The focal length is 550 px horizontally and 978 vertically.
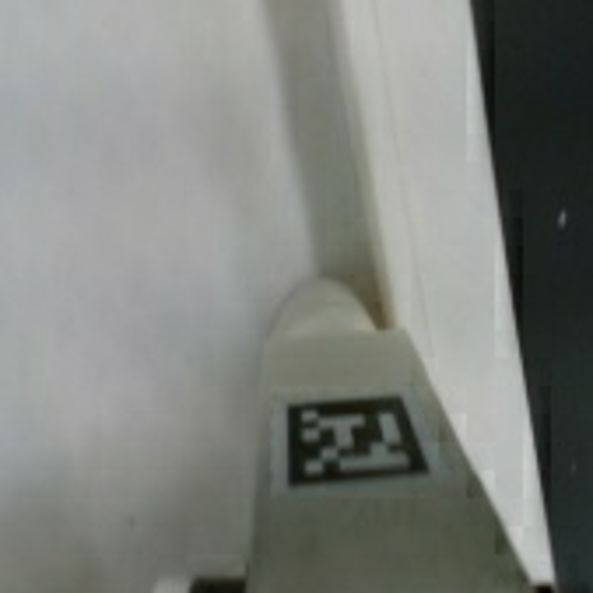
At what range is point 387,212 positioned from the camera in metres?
0.123

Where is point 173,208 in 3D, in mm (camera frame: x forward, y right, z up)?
(146, -32, 13)

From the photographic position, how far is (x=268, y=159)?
146 millimetres

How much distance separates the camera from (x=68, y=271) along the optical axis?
0.146m

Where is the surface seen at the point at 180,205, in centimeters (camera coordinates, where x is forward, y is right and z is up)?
(14.6, -3.0, 1.3)

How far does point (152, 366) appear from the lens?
0.149m

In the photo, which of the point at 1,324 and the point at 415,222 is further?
the point at 1,324

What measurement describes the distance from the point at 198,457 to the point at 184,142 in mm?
47

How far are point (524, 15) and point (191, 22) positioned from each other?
89 mm

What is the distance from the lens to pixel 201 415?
151 millimetres

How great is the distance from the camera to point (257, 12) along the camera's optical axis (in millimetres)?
143

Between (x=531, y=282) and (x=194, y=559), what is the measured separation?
10.6 centimetres

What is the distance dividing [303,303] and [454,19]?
54 mm

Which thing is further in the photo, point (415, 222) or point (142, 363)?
point (142, 363)

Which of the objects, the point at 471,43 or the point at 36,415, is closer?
the point at 471,43

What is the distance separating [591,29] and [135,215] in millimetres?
127

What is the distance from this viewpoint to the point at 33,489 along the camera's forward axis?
0.150 m

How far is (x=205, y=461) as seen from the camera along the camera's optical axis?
152mm

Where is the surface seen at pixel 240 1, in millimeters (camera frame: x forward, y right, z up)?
(142, -14, 42)

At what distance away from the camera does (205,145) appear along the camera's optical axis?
14.5cm
